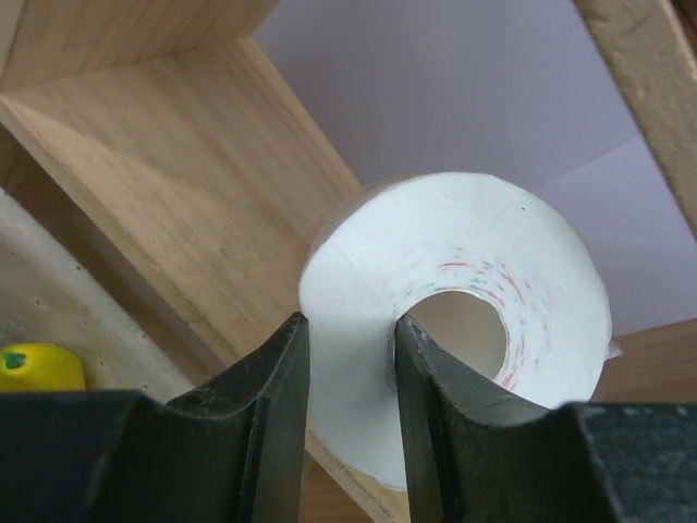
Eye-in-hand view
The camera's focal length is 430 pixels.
What is the depth value of pixel <334, 33>? A rough figure will do. Don't use digits.

forty-one centimetres

Please report the distance between the lens and pixel <38, 324>. A rough figure will do. Don't use digits.

twenty-five centimetres

How far back from the lens is pixel <157, 354>? A rough figure will do. Don't use digits.

twenty-three centimetres

Find the distance between pixel <572, 347> and the camera. A rough figure will do. Don't use digits.

fourteen centimetres

Between pixel <33, 485> and pixel <157, 354>, what's the distance? A rough figure will do. Don't use digits.

twenty-two centimetres

what depth is pixel <215, 17> at
A rough figure will do. Don't use digits.

twenty-seven centimetres

